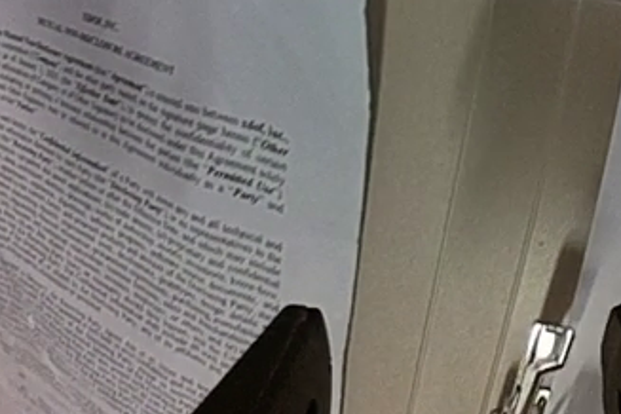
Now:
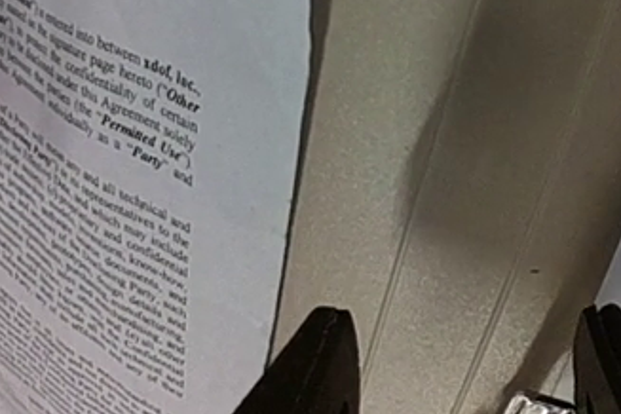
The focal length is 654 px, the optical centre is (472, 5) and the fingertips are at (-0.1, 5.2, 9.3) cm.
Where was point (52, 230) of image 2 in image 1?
[160, 268]
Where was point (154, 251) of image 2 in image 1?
[252, 271]
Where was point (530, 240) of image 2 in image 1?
[535, 221]
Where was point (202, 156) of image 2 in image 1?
[291, 188]
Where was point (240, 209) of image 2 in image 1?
[322, 226]
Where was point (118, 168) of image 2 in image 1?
[221, 207]
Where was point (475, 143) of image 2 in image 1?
[489, 155]
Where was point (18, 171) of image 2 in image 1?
[128, 224]
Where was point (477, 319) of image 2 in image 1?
[504, 285]
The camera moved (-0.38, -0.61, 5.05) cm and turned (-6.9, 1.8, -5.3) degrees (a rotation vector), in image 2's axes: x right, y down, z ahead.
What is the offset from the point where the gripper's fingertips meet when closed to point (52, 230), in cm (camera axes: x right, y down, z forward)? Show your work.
In image 1: (160, 268)
Lens distortion: too large to triangulate
Estimated depth: about 14.4 cm
Right of the camera: about -11.3 cm
Down from the camera: about 6.1 cm
Offset = (right, down, depth) - fingertips = (-11.3, 6.1, 14.4) - (-0.1, 5.2, 9.3) = (-11.2, 0.9, 5.1) cm
Would closing now pinch that exact spot? no
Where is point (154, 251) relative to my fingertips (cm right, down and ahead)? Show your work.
In image 1: (252, 271)
Lens distortion: significant, but it mostly cancels in the depth
Corrected for the turn = (252, 271) rotated by (6.9, -1.8, 5.3) degrees = (218, 164)
Parallax in y = 164 - 251 = -87 px
Pixels from centre = 164 - 5 = 159 px
Depth = (focal length * move down - pixels from centre * move ahead) / parallax = (654 * (-0.61) - 159 * 5.05) / (-87) = (-398.94 - 802.95) / (-87) = -1201.89 / (-87) = 13.8 cm
Right of the camera: about -7.7 cm
Down from the camera: about 6.0 cm
Offset = (right, down, depth) - fingertips = (-7.7, 6.0, 13.8) - (-0.1, 5.2, 9.3) = (-7.6, 0.8, 4.5) cm
Would closing now pinch that exact spot? no
